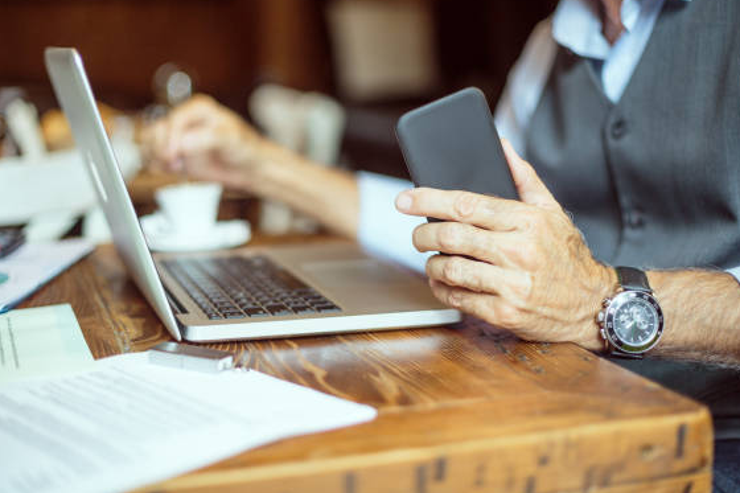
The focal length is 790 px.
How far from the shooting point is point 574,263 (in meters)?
0.69

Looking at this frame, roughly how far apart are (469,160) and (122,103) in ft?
10.7

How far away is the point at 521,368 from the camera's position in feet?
1.95

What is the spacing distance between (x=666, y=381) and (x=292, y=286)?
438 millimetres

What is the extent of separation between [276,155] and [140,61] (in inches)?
149

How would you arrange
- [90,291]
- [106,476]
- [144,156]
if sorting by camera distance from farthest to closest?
[144,156]
[90,291]
[106,476]

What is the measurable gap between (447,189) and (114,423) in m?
0.33

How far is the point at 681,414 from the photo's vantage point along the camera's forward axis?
0.48 meters

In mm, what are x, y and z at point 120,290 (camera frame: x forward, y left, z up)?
(867, 273, -48)

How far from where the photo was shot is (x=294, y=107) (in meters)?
2.39

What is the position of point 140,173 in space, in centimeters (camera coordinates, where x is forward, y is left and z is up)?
(177, 51, 16)

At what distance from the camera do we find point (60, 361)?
0.60 metres

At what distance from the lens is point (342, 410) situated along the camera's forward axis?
1.64 ft

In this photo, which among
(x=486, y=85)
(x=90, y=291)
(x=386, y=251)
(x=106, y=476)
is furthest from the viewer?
(x=486, y=85)

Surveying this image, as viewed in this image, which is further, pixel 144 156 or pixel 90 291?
pixel 144 156

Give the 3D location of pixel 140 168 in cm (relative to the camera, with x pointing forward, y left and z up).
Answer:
(183, 53, 18)

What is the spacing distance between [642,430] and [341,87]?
15.3ft

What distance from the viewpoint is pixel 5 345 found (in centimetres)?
64

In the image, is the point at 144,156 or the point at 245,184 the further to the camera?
the point at 144,156

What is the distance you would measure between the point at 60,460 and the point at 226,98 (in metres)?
2.43

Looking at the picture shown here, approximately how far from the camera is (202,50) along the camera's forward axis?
479 cm

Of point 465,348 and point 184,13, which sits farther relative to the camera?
point 184,13

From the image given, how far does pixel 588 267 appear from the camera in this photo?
70 centimetres
